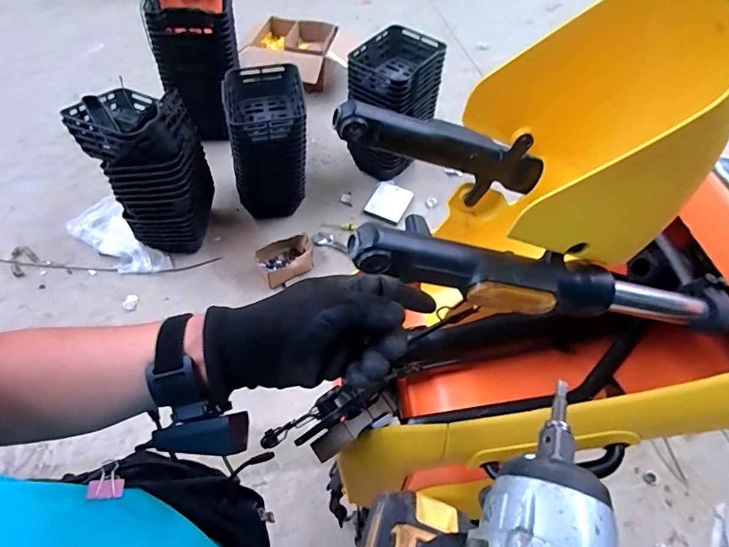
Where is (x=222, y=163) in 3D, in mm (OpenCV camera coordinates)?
(-623, -482, 1908)

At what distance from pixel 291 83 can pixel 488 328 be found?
132.1cm

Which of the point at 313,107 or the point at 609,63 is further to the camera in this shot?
the point at 313,107

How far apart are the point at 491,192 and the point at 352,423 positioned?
28.0 centimetres

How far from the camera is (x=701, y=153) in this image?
28.8cm

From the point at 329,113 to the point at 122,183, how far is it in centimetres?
111.5

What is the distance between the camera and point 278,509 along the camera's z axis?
1236mm

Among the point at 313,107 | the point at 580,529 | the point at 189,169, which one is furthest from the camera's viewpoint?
the point at 313,107

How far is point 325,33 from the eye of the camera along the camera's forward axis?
2.35 m

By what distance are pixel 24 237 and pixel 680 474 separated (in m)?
2.38

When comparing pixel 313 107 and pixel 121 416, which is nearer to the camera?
pixel 121 416

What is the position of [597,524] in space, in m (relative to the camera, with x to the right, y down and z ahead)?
(0.096, 0.105, 0.200)

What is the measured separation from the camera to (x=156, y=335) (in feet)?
1.03

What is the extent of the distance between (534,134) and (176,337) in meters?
0.35

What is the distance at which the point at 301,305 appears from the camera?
0.30 meters

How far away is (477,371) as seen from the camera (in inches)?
23.01

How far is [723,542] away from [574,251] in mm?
1432

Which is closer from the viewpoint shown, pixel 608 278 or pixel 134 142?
pixel 608 278

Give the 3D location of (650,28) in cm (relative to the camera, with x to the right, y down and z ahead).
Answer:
(19.6, -17.0, 33.6)

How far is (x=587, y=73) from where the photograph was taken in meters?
0.37

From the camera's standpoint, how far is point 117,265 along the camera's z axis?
1.63 m

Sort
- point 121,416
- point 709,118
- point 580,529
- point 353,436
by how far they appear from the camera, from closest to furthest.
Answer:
point 580,529
point 709,118
point 121,416
point 353,436

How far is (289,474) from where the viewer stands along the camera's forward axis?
50.67 inches
